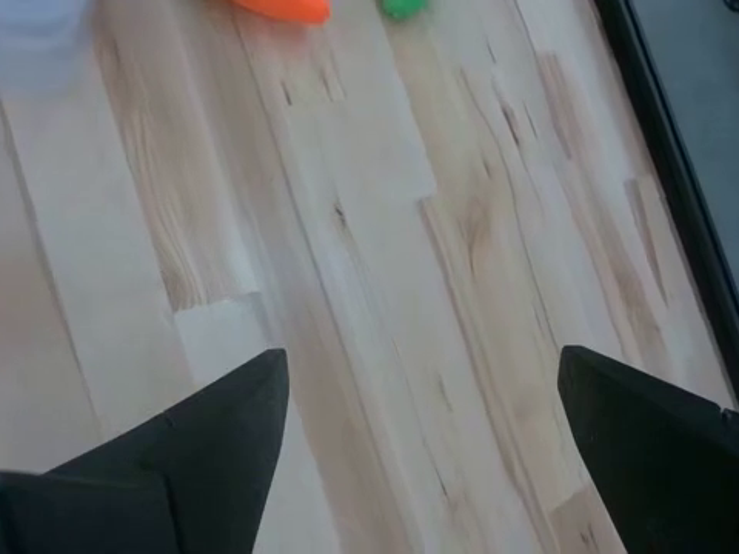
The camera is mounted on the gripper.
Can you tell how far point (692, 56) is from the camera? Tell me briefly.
It's 216 centimetres away.
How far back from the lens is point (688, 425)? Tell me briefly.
Approximately 7 centimetres.
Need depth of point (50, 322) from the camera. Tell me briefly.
It's roughly 22 centimetres from the lens.
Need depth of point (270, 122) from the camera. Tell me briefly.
Maybe 28 centimetres.
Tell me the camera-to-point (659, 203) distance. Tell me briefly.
About 42 centimetres from the camera.
